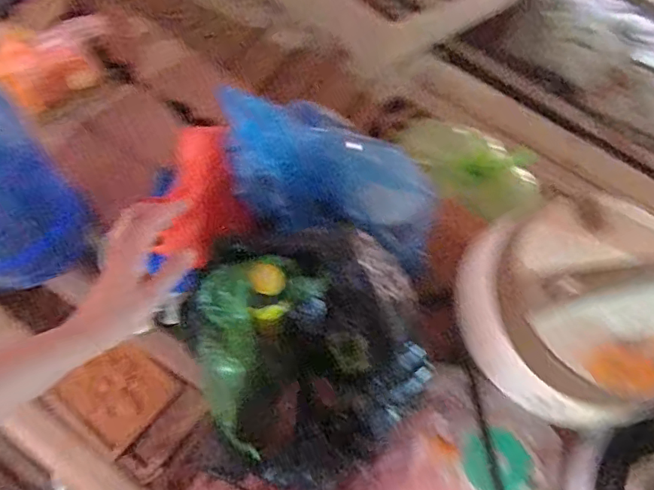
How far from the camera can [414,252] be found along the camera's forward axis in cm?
72.1

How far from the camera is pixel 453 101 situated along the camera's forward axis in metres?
1.344

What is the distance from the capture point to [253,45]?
125.5 cm

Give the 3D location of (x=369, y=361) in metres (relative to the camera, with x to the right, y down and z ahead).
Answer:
(0.048, 0.133, 0.618)

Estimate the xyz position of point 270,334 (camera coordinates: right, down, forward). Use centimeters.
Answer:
(-6.5, 10.2, 61.8)

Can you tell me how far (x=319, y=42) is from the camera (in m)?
1.241

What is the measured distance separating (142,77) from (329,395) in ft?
1.942

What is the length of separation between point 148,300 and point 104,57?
1.639 ft

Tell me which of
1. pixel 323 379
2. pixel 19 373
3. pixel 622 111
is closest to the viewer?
pixel 19 373

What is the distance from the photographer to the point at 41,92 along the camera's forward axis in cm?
78.3

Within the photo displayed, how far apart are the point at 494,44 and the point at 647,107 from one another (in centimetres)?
54.8

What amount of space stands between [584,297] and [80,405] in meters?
0.669

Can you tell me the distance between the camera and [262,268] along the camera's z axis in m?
0.571

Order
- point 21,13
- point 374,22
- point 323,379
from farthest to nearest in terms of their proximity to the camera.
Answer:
point 374,22, point 21,13, point 323,379

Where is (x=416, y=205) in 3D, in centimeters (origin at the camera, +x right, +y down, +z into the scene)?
(11.9, -5.3, 71.6)

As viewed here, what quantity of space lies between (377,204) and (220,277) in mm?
240

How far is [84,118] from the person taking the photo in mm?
832

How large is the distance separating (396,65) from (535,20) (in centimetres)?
85.2

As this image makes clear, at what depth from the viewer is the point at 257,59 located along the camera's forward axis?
1.274 meters

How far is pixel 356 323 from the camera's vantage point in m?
0.611

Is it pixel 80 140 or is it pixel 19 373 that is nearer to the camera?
pixel 19 373

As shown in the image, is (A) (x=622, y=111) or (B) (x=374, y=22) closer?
(B) (x=374, y=22)

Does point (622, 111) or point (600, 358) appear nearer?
point (600, 358)
